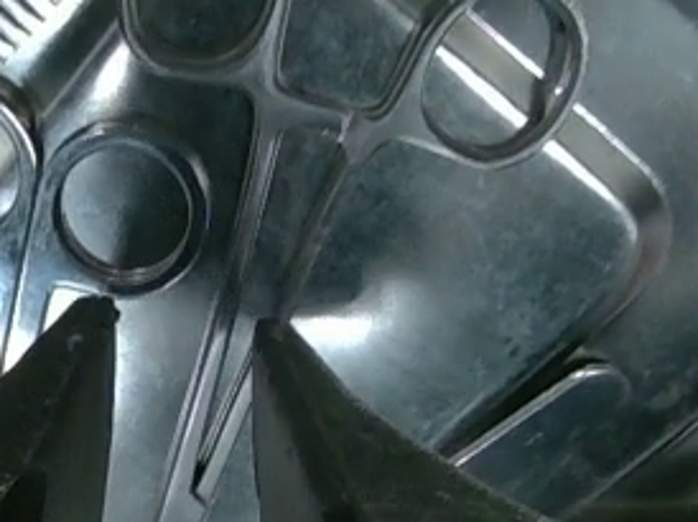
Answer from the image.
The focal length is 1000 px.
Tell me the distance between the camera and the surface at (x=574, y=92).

14.9 cm.

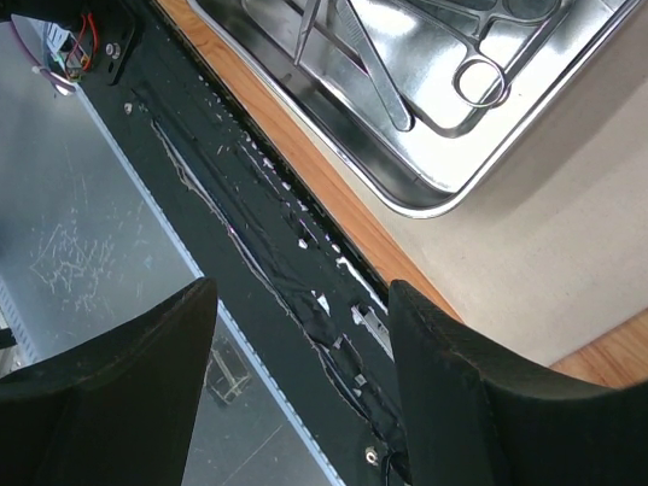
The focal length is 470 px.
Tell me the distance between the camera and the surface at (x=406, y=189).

24.5 cm.

